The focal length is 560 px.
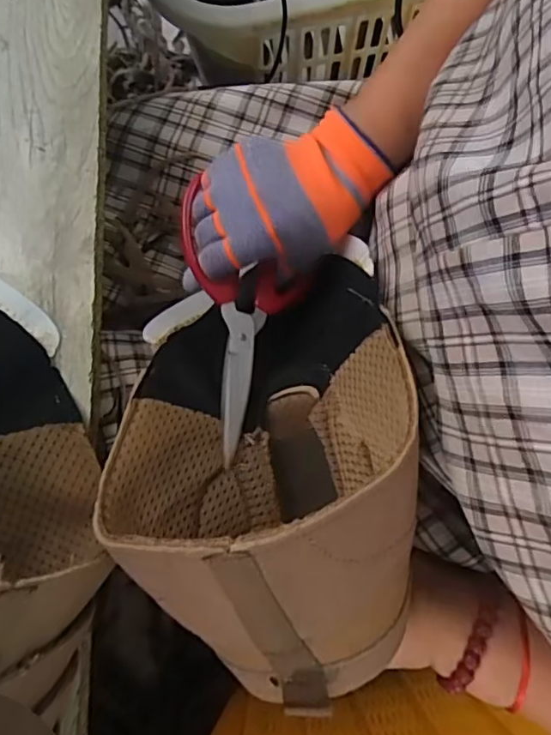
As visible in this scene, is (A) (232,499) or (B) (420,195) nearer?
(B) (420,195)

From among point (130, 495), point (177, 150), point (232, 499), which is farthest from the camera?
point (177, 150)

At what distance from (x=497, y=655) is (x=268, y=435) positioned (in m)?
0.160

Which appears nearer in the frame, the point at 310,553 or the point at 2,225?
the point at 310,553

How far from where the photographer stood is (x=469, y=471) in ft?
0.799

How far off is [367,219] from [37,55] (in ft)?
0.864

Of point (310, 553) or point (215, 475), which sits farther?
point (215, 475)

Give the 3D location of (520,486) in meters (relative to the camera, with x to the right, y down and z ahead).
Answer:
(0.094, 0.044, 0.220)

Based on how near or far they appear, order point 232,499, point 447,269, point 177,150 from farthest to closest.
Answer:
point 177,150 > point 232,499 > point 447,269

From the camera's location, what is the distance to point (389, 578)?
25.8 cm

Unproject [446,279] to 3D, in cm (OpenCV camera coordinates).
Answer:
(7.2, -3.8, 22.9)

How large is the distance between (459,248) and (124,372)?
23.3 cm

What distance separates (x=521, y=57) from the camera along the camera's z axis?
0.210 metres

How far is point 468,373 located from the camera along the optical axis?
0.231 m

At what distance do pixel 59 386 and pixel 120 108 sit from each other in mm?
246

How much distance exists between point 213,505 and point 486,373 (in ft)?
0.583

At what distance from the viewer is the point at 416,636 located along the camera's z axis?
304 mm

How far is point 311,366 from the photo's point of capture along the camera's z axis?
35.3cm

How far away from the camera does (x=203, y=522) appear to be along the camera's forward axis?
32.9cm

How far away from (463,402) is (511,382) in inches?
1.14

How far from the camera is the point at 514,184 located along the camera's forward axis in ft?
0.607

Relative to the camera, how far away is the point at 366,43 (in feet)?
2.082

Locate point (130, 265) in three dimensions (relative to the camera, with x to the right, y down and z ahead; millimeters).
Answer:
(-107, -79, 418)
